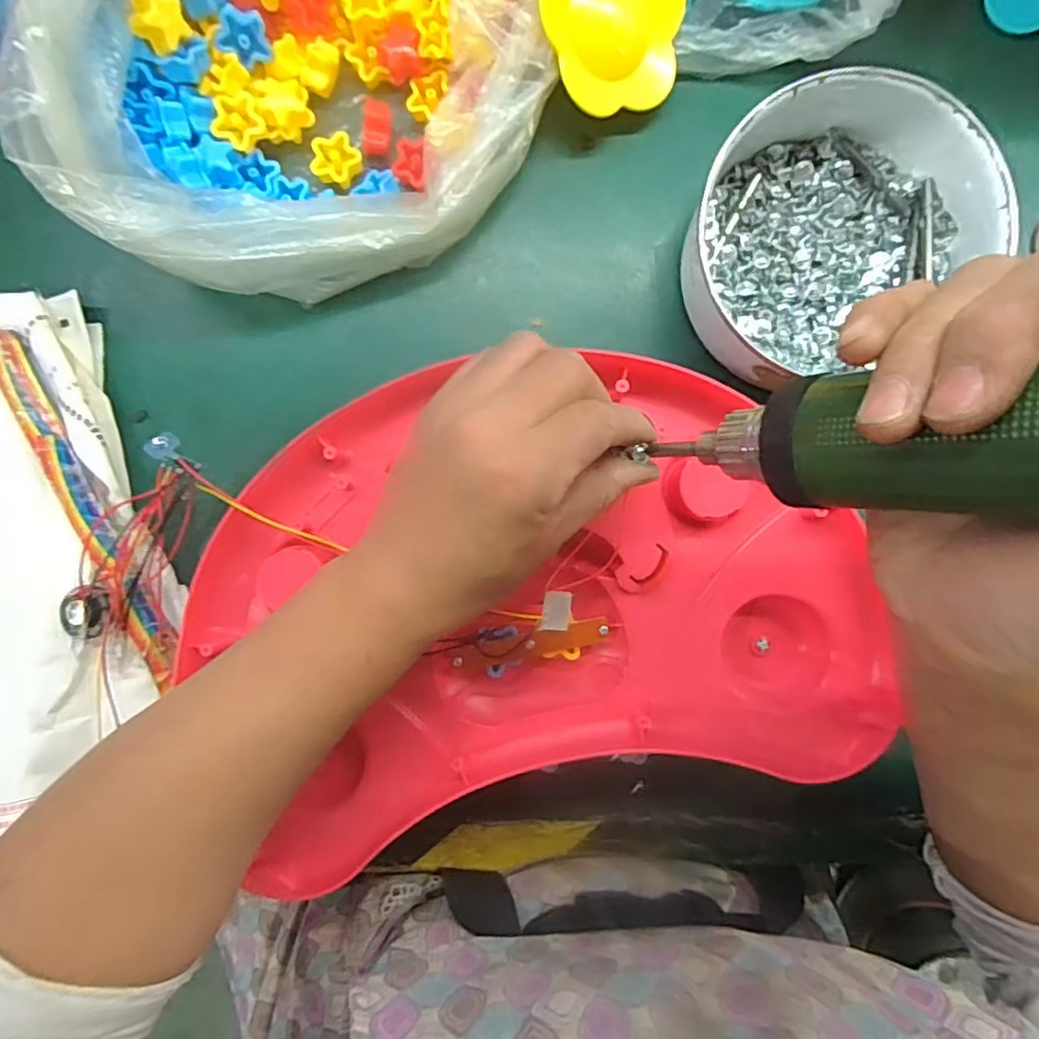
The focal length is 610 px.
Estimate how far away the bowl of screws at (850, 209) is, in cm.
30.2
